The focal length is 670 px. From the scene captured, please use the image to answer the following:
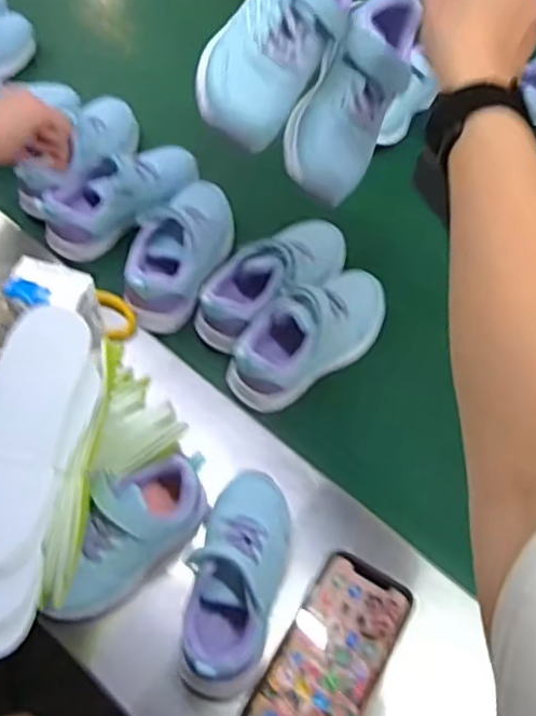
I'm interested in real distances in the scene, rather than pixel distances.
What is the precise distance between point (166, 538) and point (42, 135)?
1.438 ft

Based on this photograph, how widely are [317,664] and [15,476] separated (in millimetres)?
261

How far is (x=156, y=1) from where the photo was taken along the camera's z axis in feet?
4.470

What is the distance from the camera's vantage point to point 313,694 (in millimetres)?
492

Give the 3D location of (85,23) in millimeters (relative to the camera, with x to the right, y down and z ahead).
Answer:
(-371, -683, 1363)

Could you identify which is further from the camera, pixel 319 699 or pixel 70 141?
pixel 70 141

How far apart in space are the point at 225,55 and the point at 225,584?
39.0cm

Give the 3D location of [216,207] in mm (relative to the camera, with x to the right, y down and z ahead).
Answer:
(-58, -168, 748)

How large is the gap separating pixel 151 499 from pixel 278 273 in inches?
9.65

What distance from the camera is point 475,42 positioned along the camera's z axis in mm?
379

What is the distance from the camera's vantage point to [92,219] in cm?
71.5

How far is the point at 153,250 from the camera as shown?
689mm

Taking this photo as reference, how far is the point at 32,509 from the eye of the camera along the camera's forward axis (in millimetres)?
423

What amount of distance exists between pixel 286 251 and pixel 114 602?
35.1 centimetres

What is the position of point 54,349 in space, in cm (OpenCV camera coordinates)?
(-14.0, -0.5, 44.1)

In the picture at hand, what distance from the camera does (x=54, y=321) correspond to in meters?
0.443

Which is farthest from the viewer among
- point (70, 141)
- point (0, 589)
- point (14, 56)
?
point (14, 56)

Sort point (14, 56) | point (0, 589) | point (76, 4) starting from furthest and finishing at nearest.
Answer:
point (76, 4) > point (14, 56) > point (0, 589)

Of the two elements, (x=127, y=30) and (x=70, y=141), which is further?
(x=127, y=30)

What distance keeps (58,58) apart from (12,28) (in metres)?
0.509

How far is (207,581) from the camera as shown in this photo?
0.486 metres

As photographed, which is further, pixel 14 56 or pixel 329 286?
pixel 14 56

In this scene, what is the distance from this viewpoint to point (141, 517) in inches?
20.42
